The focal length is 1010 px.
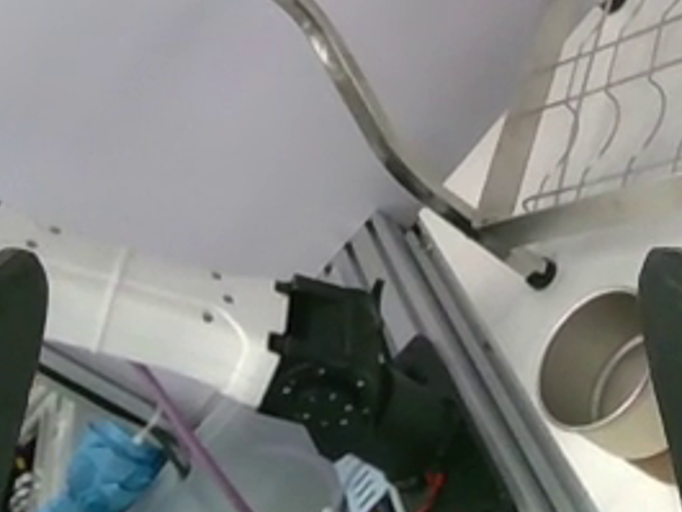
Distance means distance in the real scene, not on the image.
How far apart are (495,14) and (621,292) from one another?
443 millimetres

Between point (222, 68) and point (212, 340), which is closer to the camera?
point (212, 340)

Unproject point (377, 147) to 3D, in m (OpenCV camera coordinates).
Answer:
(0.023, -0.069, 0.639)

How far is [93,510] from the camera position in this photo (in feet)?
3.35

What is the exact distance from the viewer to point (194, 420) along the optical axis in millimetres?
1023

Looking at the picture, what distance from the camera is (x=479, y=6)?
883 millimetres

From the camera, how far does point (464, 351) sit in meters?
0.73

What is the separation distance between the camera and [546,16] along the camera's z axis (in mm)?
764

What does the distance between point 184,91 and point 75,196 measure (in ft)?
0.45

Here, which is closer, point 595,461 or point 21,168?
point 595,461

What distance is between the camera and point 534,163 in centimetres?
72.2

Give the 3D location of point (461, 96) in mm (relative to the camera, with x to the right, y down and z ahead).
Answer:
(112, -148, 920)

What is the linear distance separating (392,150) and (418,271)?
22.9 cm

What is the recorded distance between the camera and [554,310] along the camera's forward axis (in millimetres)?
683

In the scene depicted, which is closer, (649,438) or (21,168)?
(649,438)

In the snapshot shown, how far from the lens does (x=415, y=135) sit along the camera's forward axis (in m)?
0.93

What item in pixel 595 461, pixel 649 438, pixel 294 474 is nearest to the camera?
pixel 649 438

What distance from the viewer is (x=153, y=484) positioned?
1.03 metres

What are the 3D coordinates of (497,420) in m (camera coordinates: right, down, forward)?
(0.102, 0.104, 0.666)

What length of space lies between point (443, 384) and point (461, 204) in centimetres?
13.8

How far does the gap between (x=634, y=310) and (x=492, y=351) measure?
0.662 feet

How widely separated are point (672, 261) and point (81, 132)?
2.613 ft

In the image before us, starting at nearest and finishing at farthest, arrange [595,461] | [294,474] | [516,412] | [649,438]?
1. [649,438]
2. [595,461]
3. [516,412]
4. [294,474]
